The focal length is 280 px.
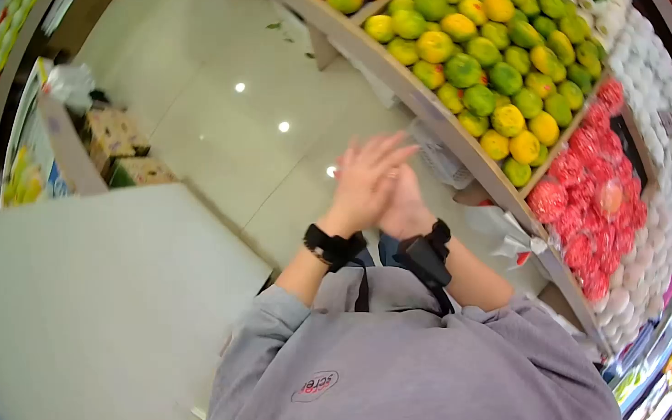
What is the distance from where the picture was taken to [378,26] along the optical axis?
52.9 cm

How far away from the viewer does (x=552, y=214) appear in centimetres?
53.8

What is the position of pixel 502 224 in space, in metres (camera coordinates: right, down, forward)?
(0.486, 0.043, 0.720)

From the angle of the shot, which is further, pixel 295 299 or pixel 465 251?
pixel 295 299

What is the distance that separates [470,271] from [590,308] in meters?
0.79

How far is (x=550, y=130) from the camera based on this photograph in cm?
49.4

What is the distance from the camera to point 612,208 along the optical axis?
1.554 ft

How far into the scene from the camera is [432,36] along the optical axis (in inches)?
18.98

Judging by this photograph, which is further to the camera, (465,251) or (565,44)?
(565,44)

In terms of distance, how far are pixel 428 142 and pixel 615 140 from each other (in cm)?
71.4

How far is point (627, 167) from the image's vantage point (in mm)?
493

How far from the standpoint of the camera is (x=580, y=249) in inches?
21.30

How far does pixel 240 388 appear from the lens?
0.23 meters

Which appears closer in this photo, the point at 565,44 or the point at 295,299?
the point at 295,299

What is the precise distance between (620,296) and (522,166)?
27.62 inches

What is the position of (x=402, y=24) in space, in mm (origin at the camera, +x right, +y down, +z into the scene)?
(129, -397, 489)

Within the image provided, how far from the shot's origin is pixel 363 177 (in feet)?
1.21

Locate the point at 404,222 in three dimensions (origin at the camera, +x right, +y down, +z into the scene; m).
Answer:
(0.082, 0.015, 0.328)

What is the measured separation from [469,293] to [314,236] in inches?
8.55

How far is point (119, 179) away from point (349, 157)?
1121mm

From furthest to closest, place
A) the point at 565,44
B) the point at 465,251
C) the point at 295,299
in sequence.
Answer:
1. the point at 565,44
2. the point at 295,299
3. the point at 465,251

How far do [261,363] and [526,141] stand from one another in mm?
648

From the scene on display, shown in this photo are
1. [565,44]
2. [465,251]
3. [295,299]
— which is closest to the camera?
[465,251]
